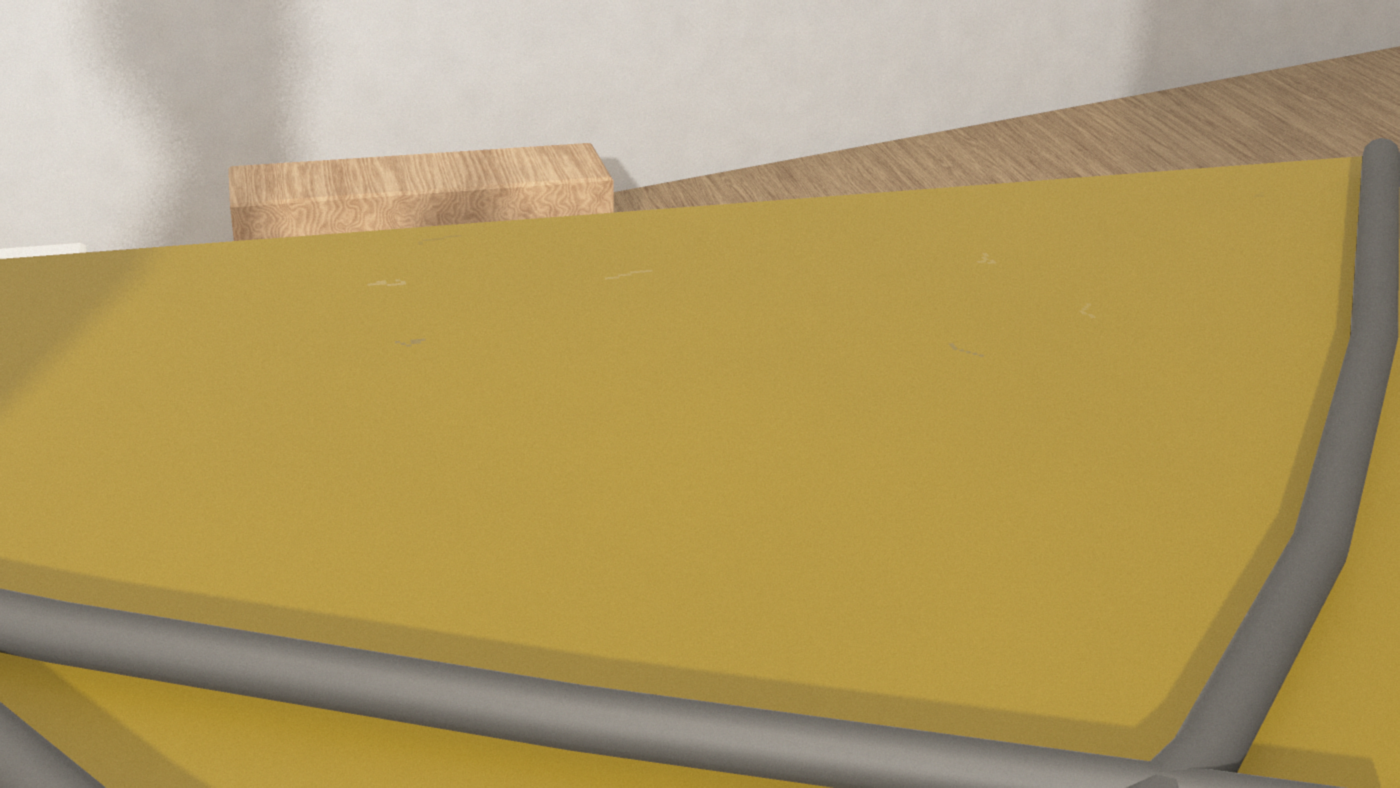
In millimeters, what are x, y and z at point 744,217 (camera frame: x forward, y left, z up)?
(289, -8, 30)

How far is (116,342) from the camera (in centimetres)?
24.2

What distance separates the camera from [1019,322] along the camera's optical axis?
0.254 meters

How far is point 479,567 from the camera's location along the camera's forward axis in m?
0.193

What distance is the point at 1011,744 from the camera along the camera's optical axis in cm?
15.8

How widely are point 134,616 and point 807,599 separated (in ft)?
0.233

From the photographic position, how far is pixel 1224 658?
0.566 ft

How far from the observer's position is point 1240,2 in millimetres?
3335

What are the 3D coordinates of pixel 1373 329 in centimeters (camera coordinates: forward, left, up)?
(24.0, -9.4, 0.9)

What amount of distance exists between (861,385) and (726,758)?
85mm

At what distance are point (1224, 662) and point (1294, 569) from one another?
2.0 cm

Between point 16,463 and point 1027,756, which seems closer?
point 1027,756

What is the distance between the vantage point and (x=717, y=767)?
0.161 metres

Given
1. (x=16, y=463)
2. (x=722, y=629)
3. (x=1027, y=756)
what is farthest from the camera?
(x=16, y=463)

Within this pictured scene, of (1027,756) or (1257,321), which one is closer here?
(1027,756)

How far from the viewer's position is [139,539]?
19.7cm

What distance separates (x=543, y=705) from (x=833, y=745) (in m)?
0.028

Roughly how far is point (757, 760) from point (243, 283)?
0.136 meters

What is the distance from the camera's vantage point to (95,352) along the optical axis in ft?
0.784

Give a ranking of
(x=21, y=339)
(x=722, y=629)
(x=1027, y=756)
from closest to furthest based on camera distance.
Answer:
1. (x=1027, y=756)
2. (x=722, y=629)
3. (x=21, y=339)

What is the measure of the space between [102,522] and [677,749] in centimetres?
8.1

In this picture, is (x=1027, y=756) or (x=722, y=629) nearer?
(x=1027, y=756)

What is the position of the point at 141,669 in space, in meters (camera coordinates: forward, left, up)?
(0.171, 0.056, -0.028)
